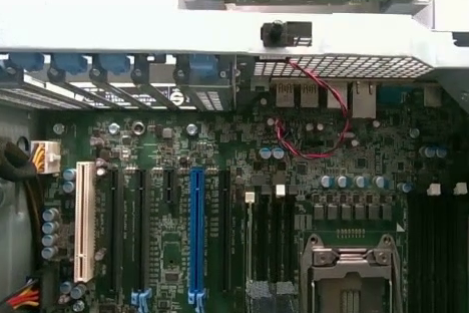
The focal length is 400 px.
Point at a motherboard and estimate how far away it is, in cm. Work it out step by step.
Pixel: (184, 219)
Opposite edges: (44, 241), (407, 215)
Apparent size = √((407 - 44)² + (241 - 215)²) = 364 px
Real size ≈ 27.1 cm
Distance from the camera = focal length × real size / apparent size = 400 × 27.1 / 364 = 29.8 cm
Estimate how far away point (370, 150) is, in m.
0.304
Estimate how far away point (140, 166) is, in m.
0.298
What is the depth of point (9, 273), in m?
0.265
